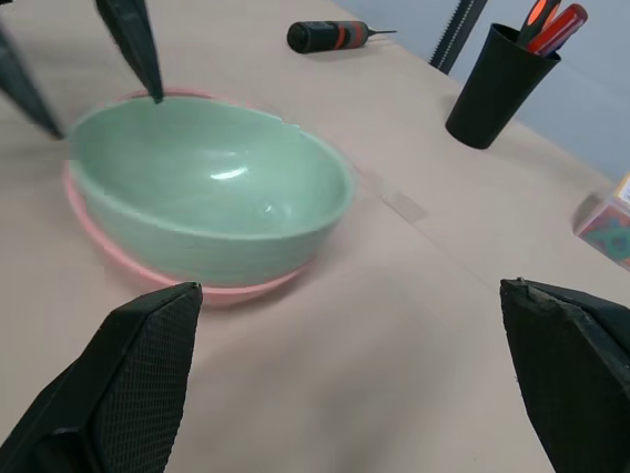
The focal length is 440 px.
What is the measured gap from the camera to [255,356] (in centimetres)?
23.3

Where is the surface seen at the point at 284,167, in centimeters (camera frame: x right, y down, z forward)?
(-2.1, -4.7, 29.8)

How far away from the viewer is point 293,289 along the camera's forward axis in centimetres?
27.5

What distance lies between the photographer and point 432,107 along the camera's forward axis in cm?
58.5

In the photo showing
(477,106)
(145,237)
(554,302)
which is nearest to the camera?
(554,302)

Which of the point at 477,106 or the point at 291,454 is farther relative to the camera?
the point at 477,106

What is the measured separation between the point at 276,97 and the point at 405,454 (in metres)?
0.360

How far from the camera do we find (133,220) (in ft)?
0.602

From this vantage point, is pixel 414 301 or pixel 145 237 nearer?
pixel 145 237

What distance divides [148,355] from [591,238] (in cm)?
50.1

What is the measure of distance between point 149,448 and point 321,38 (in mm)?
555

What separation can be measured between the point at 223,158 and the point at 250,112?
0.115 feet

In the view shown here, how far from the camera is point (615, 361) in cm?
6.3

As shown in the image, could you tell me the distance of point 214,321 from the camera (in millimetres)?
240

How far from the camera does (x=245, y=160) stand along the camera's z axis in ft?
0.982

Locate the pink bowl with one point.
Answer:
(202, 294)

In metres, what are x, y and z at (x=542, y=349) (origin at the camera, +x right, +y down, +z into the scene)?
(0.042, 0.021, 0.080)

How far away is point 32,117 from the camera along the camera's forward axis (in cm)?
14.5
